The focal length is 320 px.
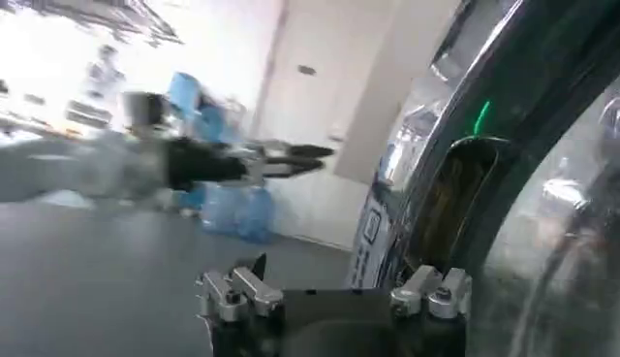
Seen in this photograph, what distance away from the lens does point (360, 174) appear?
1.528 meters

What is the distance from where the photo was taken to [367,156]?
4.986ft
